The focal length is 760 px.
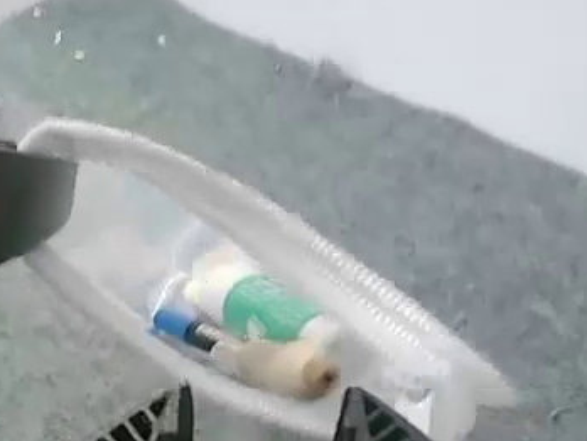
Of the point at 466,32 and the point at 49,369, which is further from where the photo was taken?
the point at 466,32

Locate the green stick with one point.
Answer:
(258, 299)

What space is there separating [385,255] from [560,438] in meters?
0.126

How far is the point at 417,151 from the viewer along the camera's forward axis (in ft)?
1.534

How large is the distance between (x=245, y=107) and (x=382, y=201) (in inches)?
5.08

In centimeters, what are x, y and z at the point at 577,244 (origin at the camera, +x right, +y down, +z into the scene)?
(14.8, 1.3, 40.8)

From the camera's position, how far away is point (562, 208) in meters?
0.428

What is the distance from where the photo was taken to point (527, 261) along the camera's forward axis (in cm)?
39.8

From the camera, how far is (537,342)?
0.360 meters

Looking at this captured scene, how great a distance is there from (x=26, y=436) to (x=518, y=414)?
0.216 metres

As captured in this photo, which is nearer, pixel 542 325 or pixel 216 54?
pixel 542 325

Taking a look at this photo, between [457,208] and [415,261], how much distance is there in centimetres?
4.9

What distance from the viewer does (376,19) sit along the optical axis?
0.549 meters

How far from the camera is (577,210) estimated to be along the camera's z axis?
1.405ft

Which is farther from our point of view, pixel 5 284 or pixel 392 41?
pixel 392 41

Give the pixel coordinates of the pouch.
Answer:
(370, 296)

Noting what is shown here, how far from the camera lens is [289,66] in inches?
21.62

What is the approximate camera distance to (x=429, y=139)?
0.476 m

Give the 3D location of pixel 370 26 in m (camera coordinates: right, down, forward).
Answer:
(0.054, -0.138, 0.554)
